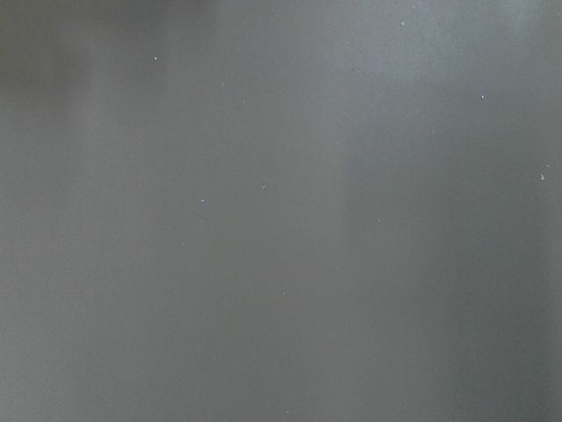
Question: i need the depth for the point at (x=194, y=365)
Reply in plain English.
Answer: In camera coordinates, the point at (x=194, y=365) has a depth of 32.7 centimetres.

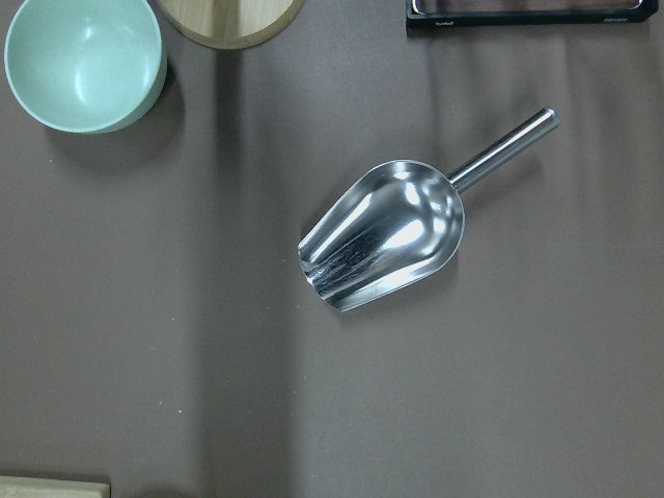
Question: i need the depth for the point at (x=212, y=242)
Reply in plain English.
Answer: In camera coordinates, the point at (x=212, y=242) has a depth of 43.8 centimetres.

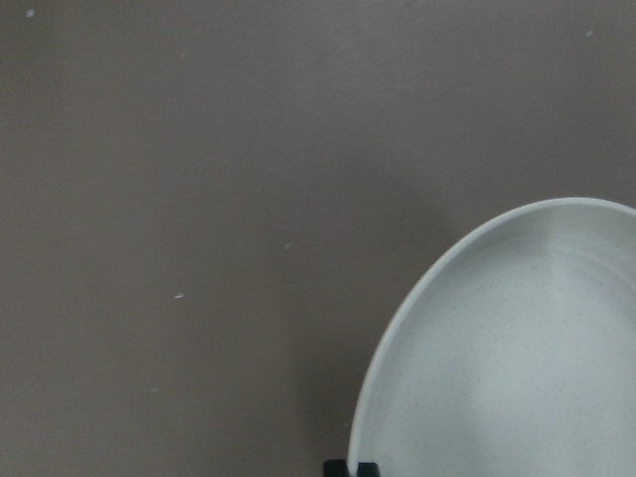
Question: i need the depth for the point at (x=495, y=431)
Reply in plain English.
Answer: In camera coordinates, the point at (x=495, y=431) has a depth of 19.8 centimetres.

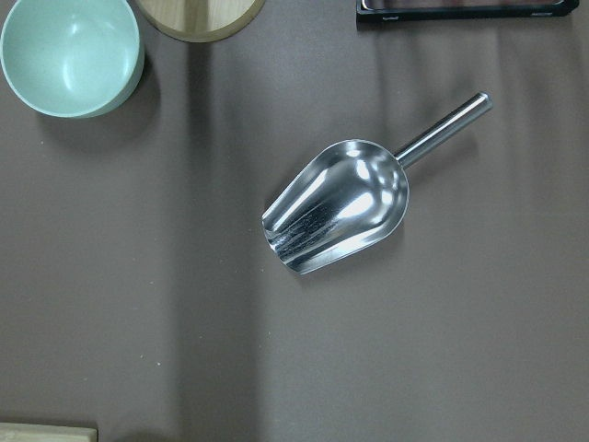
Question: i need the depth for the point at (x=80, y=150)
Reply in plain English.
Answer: In camera coordinates, the point at (x=80, y=150) has a depth of 44.7 centimetres.

